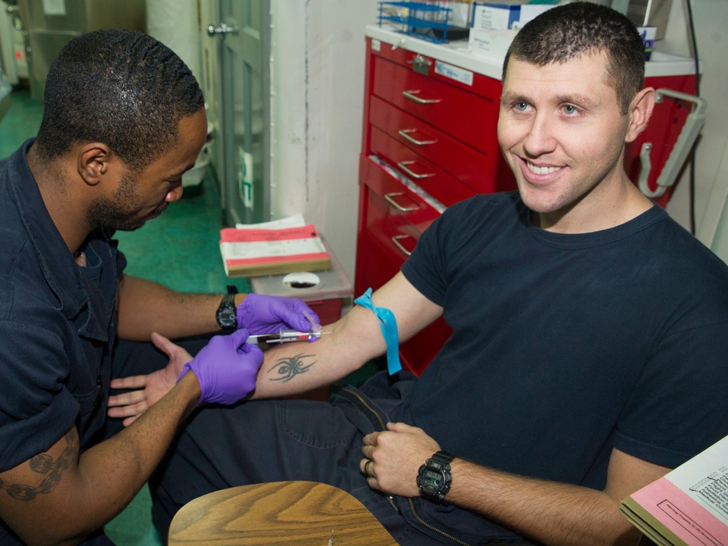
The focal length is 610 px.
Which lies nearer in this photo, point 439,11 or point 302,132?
point 439,11

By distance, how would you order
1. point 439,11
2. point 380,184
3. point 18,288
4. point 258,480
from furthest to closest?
point 380,184 → point 439,11 → point 258,480 → point 18,288

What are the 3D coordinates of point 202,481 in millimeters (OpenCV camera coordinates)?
(-319, 411, 1197)

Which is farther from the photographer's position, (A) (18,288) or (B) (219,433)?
(B) (219,433)

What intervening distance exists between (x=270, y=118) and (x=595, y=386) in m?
1.65

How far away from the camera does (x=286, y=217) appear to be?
2.39 meters

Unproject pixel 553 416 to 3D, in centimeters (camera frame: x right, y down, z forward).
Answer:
(32, 24, 103)

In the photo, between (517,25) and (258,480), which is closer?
(258,480)

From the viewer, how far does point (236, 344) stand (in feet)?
4.38

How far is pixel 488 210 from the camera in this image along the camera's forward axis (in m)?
1.21

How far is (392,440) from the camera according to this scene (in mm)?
1109

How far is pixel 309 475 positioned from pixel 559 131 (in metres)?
0.76

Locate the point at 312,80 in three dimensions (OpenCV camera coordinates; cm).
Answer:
(-19, -70, 219)

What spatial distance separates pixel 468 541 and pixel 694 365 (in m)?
0.47

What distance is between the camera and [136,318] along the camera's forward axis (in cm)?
150

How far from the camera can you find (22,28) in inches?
206

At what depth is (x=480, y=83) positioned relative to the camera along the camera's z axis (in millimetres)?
1431

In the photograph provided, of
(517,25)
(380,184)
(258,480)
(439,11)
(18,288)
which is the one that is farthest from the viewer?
(380,184)

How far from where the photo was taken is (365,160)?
216 centimetres

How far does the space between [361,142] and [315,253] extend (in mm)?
517

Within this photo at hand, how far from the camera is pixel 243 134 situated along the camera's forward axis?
2.63m

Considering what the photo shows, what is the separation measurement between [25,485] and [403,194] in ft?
4.30

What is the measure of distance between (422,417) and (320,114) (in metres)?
1.42
